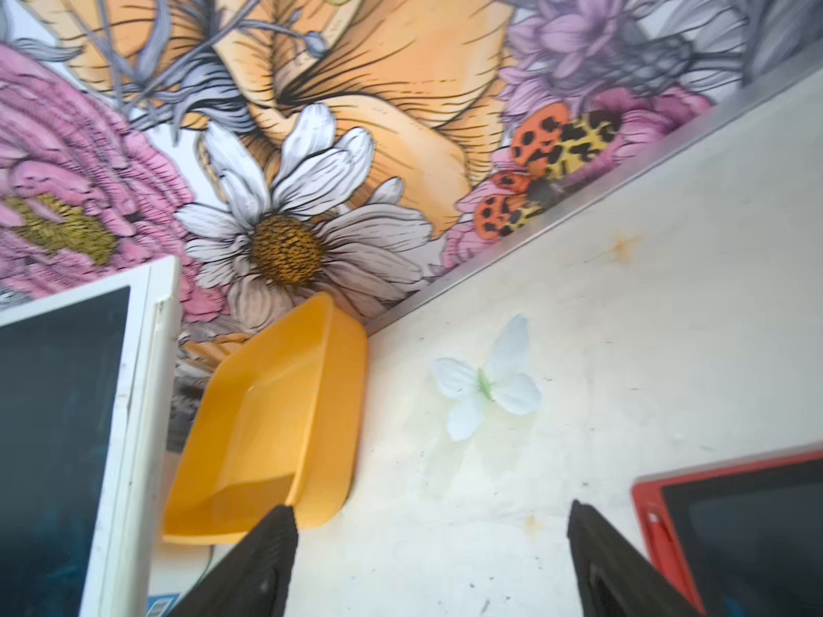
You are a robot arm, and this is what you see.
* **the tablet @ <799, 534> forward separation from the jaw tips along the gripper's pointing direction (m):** 0.038
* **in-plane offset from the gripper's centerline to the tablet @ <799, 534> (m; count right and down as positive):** [0.164, 0.060]
